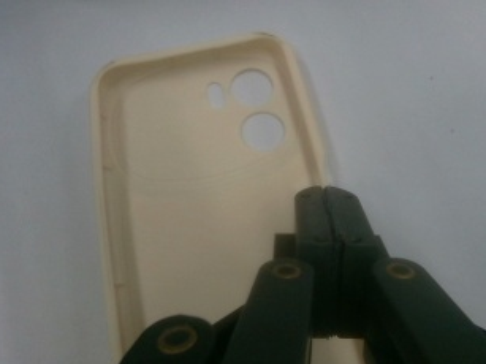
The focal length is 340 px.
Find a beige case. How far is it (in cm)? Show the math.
Pixel: (208, 149)
Endpoints: (101, 212), (324, 169)
Span in pixels = √((324 − 101)² + (212 − 169)²) = 227 px
Physical span ≈ 8.5 cm
Depth = focal length × physical span / span in pixels = 340 × 8.5 / 227 = 12.7 cm
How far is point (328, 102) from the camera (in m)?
0.14
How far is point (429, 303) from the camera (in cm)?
6.2
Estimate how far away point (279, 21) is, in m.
0.15
